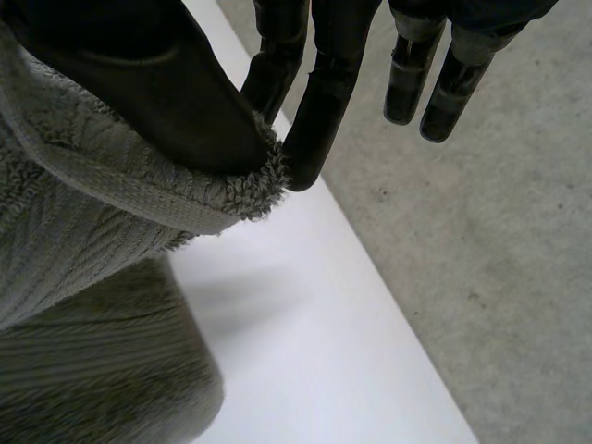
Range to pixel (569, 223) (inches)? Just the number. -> 18.5
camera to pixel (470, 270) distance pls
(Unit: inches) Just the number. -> 20.9
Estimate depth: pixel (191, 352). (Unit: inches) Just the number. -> 7.4
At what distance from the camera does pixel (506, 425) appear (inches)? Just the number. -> 20.1
